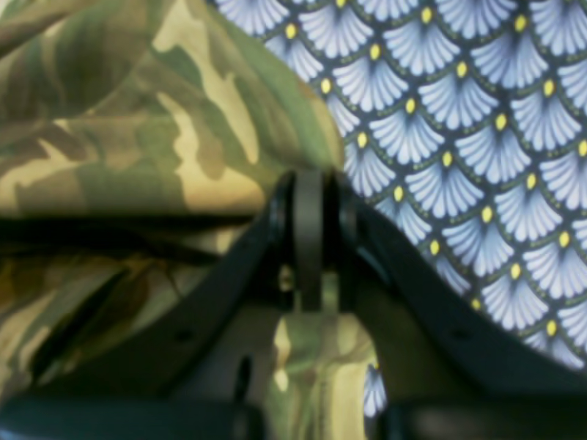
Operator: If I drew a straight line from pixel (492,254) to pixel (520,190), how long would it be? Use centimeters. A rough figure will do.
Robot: 3
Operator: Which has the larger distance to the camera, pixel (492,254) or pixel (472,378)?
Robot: pixel (492,254)
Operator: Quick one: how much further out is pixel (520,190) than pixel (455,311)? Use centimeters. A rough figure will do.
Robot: 8
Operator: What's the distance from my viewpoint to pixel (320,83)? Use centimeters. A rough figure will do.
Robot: 15
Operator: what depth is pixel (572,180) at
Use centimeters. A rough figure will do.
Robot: 14
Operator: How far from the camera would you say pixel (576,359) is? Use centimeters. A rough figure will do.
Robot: 14
